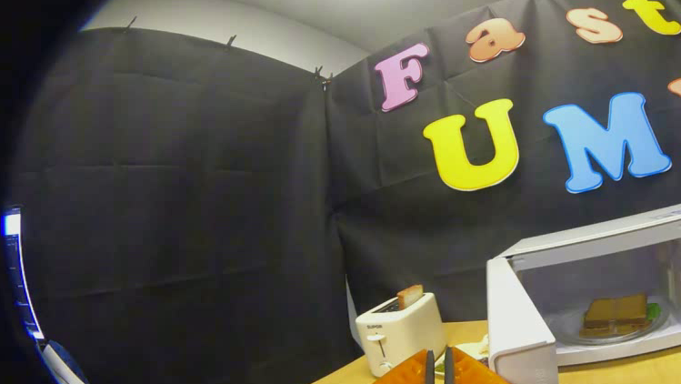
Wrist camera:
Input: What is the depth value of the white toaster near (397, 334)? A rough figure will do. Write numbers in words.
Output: Nineteen inches.
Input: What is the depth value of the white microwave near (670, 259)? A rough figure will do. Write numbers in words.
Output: Nine inches.
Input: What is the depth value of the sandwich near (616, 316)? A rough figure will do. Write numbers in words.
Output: Eleven inches.
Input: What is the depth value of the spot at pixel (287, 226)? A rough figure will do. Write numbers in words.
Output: Forty-two inches.
